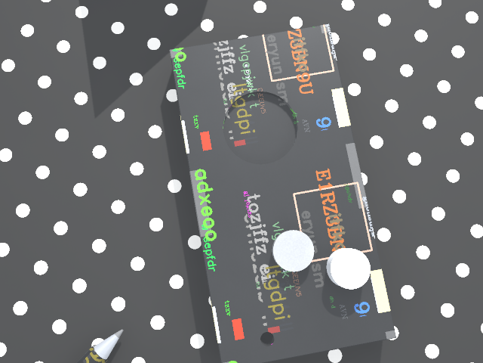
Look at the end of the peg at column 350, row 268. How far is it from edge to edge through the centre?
2 centimeters.
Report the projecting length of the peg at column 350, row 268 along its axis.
1 centimeter.
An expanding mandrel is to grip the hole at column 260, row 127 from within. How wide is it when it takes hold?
4 centimeters.
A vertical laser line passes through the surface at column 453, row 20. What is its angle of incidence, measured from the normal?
0 deg.
